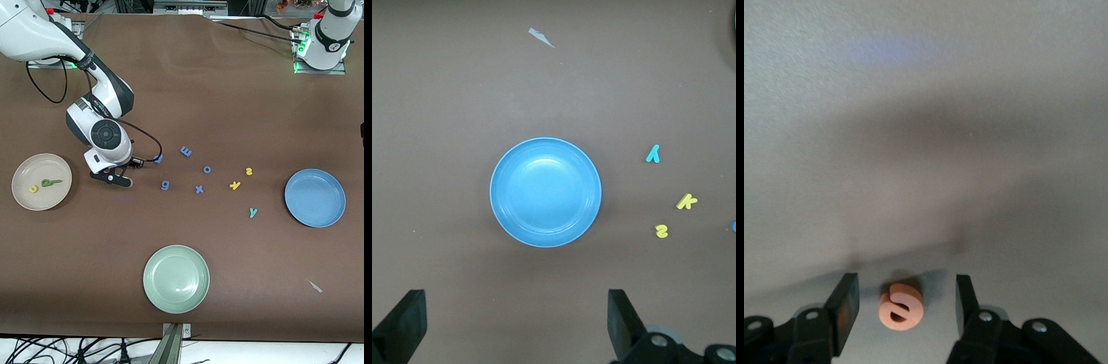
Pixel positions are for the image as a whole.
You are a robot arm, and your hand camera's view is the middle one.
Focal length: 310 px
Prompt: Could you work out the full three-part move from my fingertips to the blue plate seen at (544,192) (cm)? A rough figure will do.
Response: Right 2 cm, up 0 cm and forward 40 cm

